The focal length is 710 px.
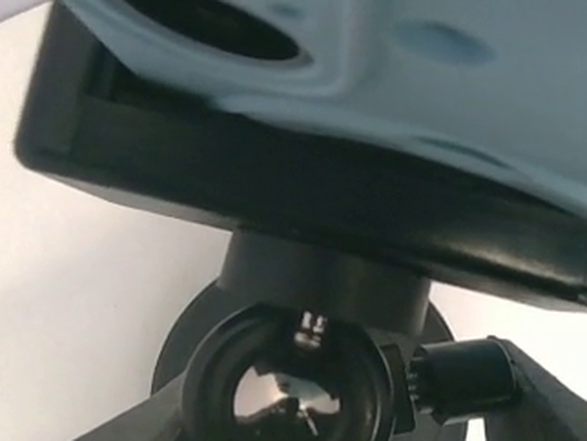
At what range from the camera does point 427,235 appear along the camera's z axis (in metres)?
0.089

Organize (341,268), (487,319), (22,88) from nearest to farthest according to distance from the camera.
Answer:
(341,268) → (487,319) → (22,88)

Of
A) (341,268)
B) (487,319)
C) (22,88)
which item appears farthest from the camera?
(22,88)

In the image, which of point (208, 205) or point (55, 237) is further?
point (55, 237)

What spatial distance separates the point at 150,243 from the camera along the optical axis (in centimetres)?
27.5

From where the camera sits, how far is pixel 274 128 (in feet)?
0.293

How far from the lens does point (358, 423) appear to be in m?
0.097

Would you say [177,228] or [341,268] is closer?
[341,268]

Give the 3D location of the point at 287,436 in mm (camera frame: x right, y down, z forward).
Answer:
(-1, 30, 99)

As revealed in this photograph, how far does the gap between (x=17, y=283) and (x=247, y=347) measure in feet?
0.643

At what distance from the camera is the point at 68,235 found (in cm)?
27.7

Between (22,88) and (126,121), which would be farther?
(22,88)

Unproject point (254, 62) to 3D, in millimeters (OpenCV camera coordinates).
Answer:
(-4, -16, 75)

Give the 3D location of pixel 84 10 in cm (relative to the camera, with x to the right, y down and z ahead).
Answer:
(-2.0, -2.0, 7.3)

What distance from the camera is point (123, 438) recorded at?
0.093 m

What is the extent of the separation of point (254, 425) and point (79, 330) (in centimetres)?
18.3

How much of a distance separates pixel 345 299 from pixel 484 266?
1.9 centimetres

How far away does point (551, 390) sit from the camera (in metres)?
0.104

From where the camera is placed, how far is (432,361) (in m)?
0.119

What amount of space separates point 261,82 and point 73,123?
25 millimetres

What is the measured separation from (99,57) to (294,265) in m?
0.035

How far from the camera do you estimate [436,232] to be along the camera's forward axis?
8.9cm
